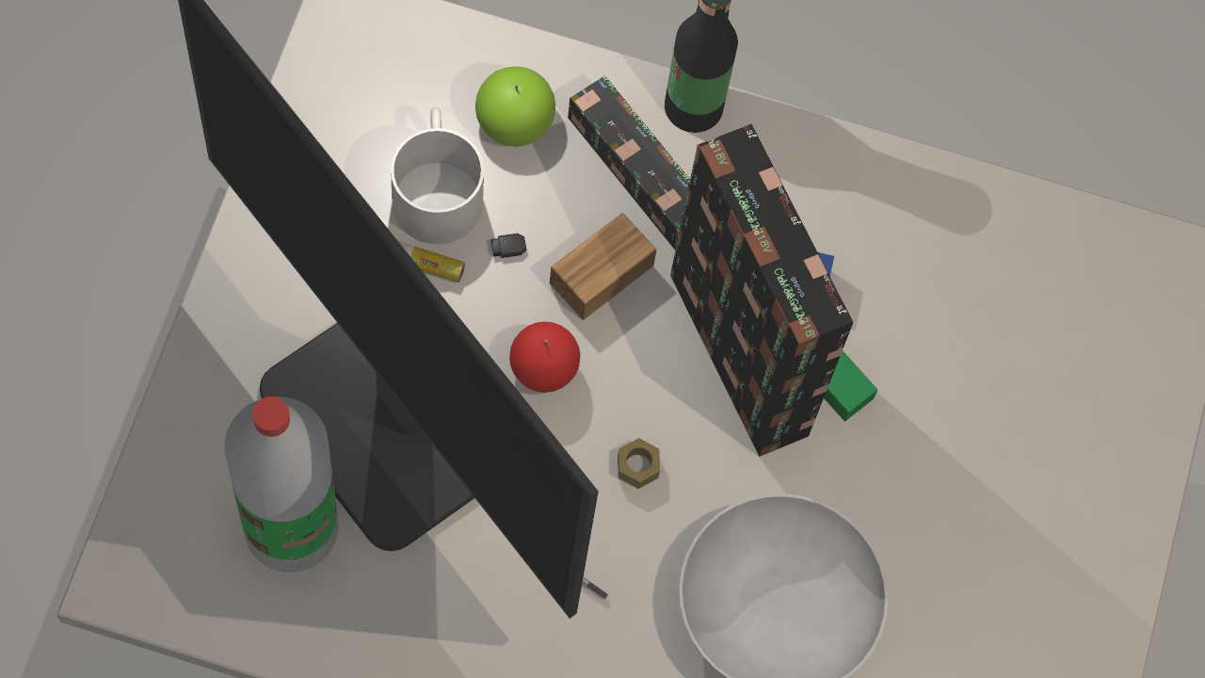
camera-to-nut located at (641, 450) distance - 2.45 m
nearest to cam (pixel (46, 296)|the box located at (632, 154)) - The box located at (632, 154)
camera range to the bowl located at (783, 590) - 2.42 m
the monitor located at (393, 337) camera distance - 2.21 m
